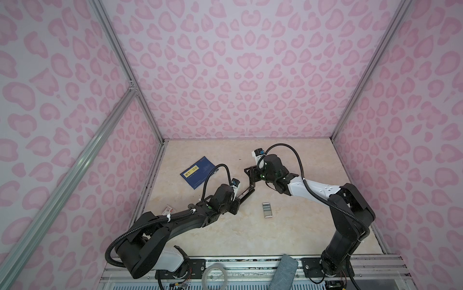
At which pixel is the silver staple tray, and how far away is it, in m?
(267, 208), 0.915 m
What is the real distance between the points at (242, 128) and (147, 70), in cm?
61.9
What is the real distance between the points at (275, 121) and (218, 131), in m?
0.38
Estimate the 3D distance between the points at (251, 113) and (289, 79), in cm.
28.5
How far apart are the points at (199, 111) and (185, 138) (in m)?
0.25
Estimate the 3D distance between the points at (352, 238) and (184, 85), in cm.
97.1
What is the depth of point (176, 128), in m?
1.19
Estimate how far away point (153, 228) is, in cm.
47.7
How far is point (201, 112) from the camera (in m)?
1.10
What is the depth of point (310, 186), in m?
0.58
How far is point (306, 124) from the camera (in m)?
1.18
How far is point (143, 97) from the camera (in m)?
1.00
